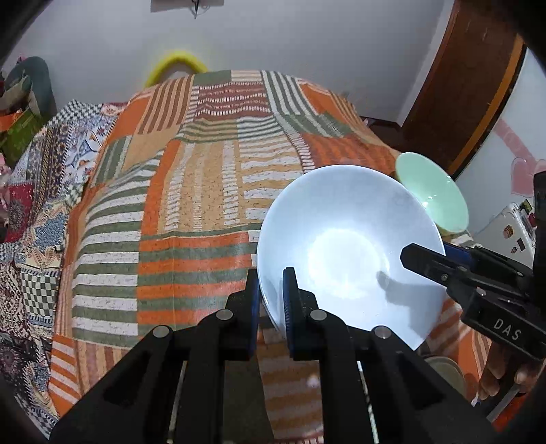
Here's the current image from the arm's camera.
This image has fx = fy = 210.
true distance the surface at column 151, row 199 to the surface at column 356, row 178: 0.216 meters
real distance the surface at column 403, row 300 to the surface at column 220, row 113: 0.463 meters
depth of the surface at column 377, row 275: 0.159 meters
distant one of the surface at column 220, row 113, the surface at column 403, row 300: the surface at column 220, row 113
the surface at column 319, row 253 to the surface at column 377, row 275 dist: 0.055 meters
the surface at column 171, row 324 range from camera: 0.154 meters
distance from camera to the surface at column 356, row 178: 0.158 meters
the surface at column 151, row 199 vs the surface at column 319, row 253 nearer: the surface at column 319, row 253
